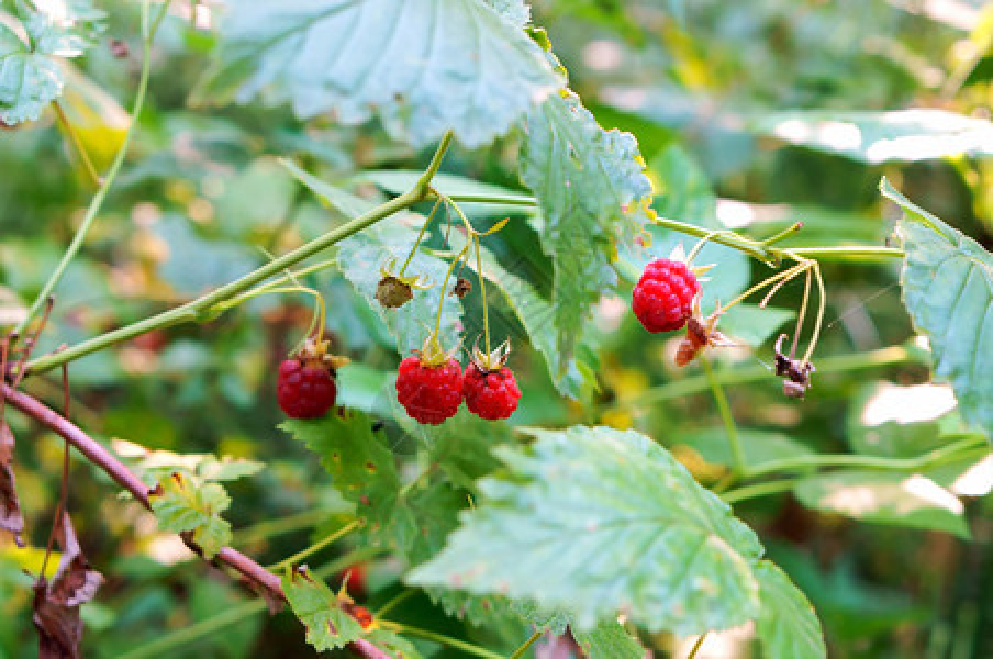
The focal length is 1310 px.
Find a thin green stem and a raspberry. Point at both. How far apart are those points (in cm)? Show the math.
Thin green stem: at (247, 280), depth ≈ 27.0 cm
Raspberry: at (664, 295), depth ≈ 27.2 cm
Offset in the image plane ≈ 8.6 cm
Depth offset = 27.2 − 27.0 = 0.2 cm
Straight-line distance = √(offset in the image plane² + depth offset²) = √(8.6² + 0.2²) = 8.6 cm
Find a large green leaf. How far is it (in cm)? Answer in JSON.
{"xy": [603, 537], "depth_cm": 22.1}
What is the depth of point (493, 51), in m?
0.23
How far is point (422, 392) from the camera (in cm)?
27.6
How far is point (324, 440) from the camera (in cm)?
31.0
